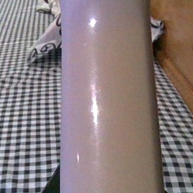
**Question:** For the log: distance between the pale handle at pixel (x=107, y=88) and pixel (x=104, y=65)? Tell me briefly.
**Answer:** Estimated: 0.6 centimeters.

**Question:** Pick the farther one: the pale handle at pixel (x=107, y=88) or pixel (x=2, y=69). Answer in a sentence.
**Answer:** The farther one is pixel (x=2, y=69).

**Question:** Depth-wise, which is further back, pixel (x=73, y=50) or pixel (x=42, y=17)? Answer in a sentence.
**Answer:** Pixel (x=42, y=17) is the more distant one.

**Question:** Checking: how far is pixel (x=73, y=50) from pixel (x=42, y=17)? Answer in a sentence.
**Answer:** That's roughly 131.0 centimeters.

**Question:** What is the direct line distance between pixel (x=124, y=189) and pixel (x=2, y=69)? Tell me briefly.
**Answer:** roughly 91.8 centimeters

